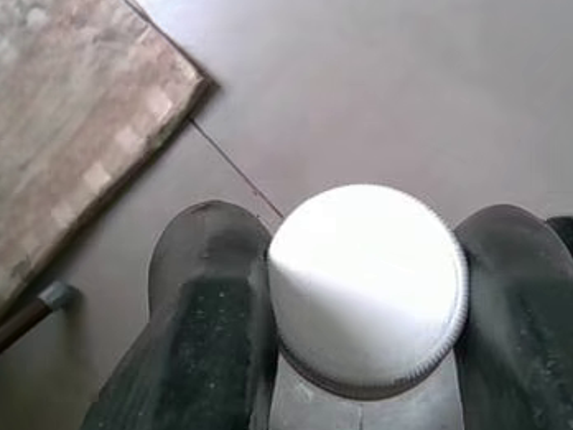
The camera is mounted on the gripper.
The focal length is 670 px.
Q1. What's the range from the camera to the pale tiled floor @ (x=475, y=20)? [cm]
A1. 61.1 cm

Q2. Where along the depth axis is the white-capped bottle @ (x=368, y=285), counting from the camera? [cm]
A2. 8.3 cm

Q3. Depth of the spot at pixel (x=447, y=182) minus depth of the spot at pixel (x=359, y=391)? [cm]
A3. 55.1 cm

Q4. What's the range from the camera to the spot at pixel (x=387, y=27)? [cm]
A4. 63.0 cm

Q5. As seen in the photo, which lies farther from the camera: the spot at pixel (x=4, y=76) or the spot at pixel (x=493, y=63)?
A5. The spot at pixel (x=4, y=76)

